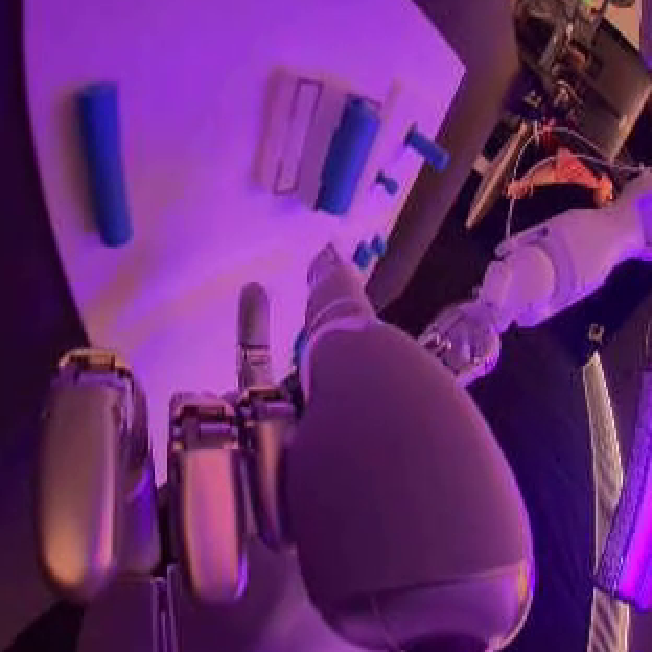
the surface at (253,161)/the surface at (310,182) closer to camera = The surface at (253,161)
further back: the surface at (304,132) or the surface at (212,59) = The surface at (304,132)
larger camera distance the surface at (289,111) or the surface at (230,341) = The surface at (230,341)
the surface at (291,63) depth estimate = 120 mm
spatial distance the surface at (212,59) to the surface at (310,182) = 87 mm
